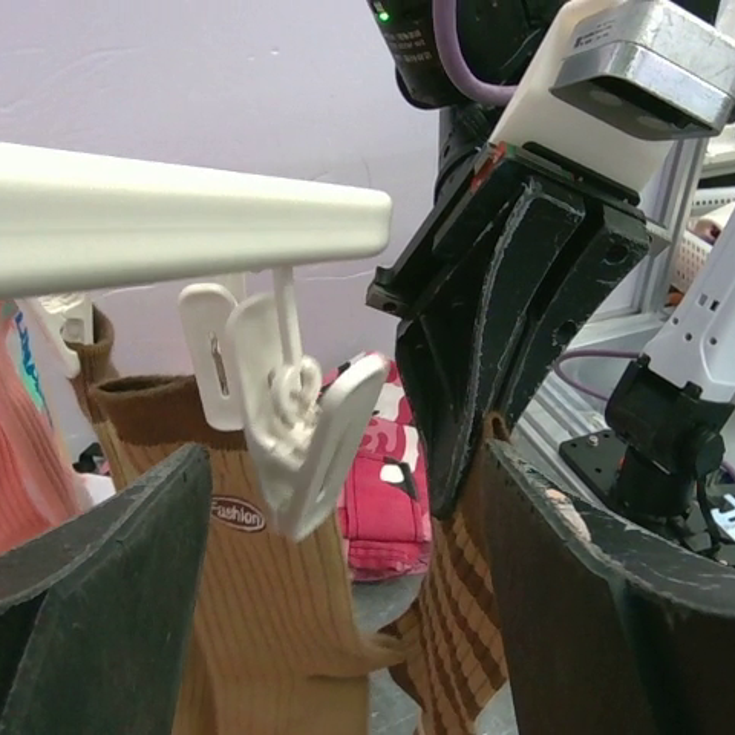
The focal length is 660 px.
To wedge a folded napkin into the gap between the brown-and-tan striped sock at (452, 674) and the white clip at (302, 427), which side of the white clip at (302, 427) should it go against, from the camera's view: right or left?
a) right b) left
a
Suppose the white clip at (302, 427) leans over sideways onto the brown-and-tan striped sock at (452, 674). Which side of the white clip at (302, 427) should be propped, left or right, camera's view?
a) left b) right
b
